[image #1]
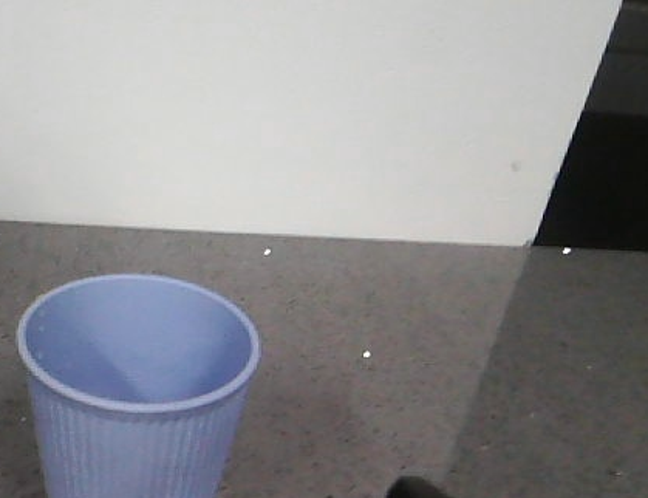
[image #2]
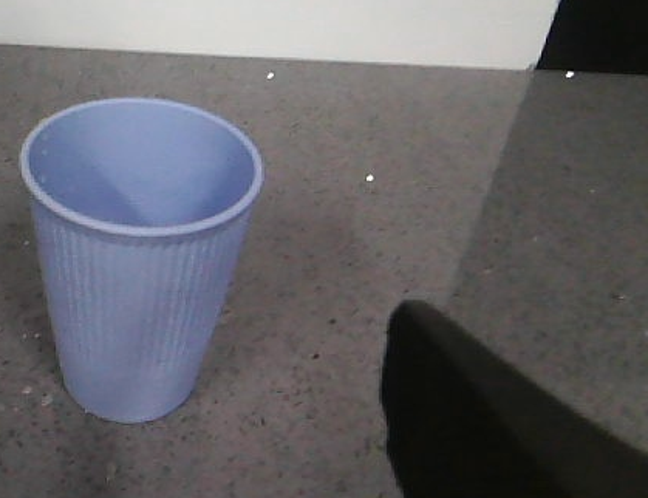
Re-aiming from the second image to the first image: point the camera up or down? up
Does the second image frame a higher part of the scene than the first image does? no
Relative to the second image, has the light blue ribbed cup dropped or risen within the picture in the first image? dropped
